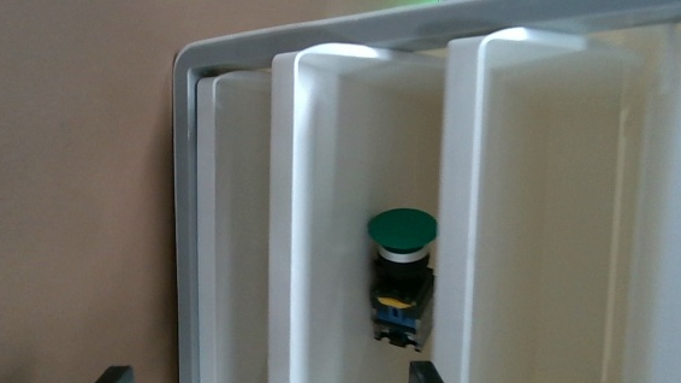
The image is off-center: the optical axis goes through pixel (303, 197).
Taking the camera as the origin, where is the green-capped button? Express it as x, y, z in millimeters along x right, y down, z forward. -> (56, 44, 260)
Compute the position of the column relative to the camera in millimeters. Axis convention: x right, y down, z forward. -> (-37, 37, 255)
